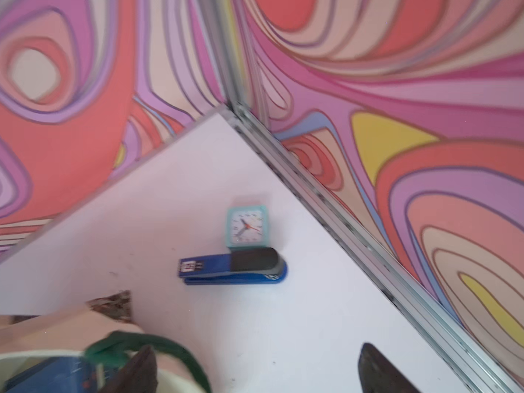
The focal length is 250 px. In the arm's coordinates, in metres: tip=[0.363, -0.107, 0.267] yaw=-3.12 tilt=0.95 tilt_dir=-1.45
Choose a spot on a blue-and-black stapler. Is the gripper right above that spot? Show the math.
Blue-and-black stapler: pixel (232, 269)
Where the gripper would land: (288, 356)
Error right in the picture ≈ -0.067 m
Error up in the picture ≈ 0.093 m
Picture right, in the arm's axes = (cos(yaw), sin(yaw)) = (cos(-3.12), sin(-3.12)) = (-1.000, -0.022)
Picture up, in the arm's axes = (-sin(yaw), cos(yaw)) = (0.022, -1.000)
Move = error right × picture right + error up × picture up = -0.067 × (-1.000, -0.022) + 0.093 × (0.022, -1.000) = (0.069, -0.092) m
Target = tip + move = (0.363, -0.107) + (0.069, -0.092) = (0.432, -0.199) m
Length of the move = √(0.069² + (-0.092)²) = 0.115 m
Lined up (within 0.02 m)? 0.115 ≥ 0.02, so no
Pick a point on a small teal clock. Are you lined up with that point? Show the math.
Small teal clock: pixel (247, 227)
Where the gripper would land: (288, 356)
Error right in the picture ≈ -0.055 m
Error up in the picture ≈ 0.161 m
Picture right, in the arm's axes = (cos(yaw), sin(yaw)) = (cos(-3.12), sin(-3.12)) = (-1.000, -0.022)
Picture up, in the arm's axes = (-sin(yaw), cos(yaw)) = (0.022, -1.000)
Move = error right × picture right + error up × picture up = -0.055 × (-1.000, -0.022) + 0.161 × (0.022, -1.000) = (0.059, -0.160) m
Target = tip + move = (0.363, -0.107) + (0.059, -0.160) = (0.422, -0.267) m
Length of the move = √(0.059² + (-0.160)²) = 0.171 m
Lined up (within 0.02 m)? 0.171 ≥ 0.02, so no
